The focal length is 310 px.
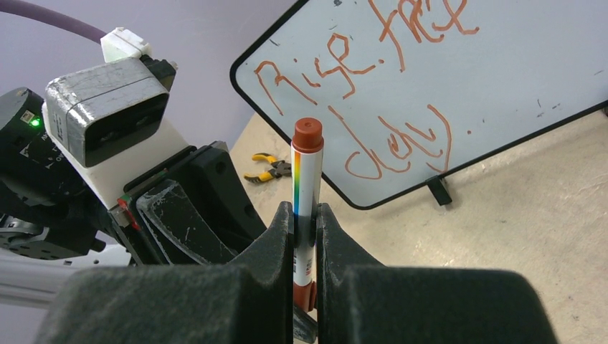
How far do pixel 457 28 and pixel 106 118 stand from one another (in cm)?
22.9

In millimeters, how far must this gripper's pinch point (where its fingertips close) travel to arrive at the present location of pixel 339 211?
263

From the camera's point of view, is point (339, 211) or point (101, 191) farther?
point (339, 211)

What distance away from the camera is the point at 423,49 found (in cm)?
23.6

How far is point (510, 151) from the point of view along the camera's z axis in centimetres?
29.3

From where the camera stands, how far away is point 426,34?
0.228 m

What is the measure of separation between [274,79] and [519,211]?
240mm

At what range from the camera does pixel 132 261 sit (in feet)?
1.342

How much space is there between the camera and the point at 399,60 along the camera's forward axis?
243mm

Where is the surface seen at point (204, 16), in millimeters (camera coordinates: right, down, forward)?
(-213, -322, 625)

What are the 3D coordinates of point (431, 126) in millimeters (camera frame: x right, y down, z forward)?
(108, -44, 276)

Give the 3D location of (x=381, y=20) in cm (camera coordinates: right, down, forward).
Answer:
(5.2, -11.4, 22.7)

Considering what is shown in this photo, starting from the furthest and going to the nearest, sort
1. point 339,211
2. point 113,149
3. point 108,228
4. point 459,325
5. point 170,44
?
point 170,44, point 339,211, point 108,228, point 113,149, point 459,325

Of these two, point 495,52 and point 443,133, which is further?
point 443,133

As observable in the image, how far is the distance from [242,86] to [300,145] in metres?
0.197

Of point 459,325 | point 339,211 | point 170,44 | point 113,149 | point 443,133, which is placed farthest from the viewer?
point 170,44

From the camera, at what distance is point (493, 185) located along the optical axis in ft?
0.953

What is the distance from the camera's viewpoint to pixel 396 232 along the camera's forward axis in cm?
34.0

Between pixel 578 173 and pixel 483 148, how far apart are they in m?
0.072

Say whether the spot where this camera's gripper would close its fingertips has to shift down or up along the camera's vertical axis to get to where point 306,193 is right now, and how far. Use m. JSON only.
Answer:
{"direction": "up", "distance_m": 0.020}

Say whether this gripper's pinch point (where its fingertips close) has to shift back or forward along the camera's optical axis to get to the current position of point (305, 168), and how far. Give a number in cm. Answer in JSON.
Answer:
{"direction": "back", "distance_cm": 4.1}

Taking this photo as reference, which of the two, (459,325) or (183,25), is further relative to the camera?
(183,25)

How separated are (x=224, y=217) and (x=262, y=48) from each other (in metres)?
0.145

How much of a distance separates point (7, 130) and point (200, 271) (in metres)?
0.198

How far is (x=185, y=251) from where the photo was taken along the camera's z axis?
0.535 ft

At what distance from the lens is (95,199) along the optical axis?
0.212 metres

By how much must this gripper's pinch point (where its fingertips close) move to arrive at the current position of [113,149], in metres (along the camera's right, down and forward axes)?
(-0.094, -0.039, 0.002)
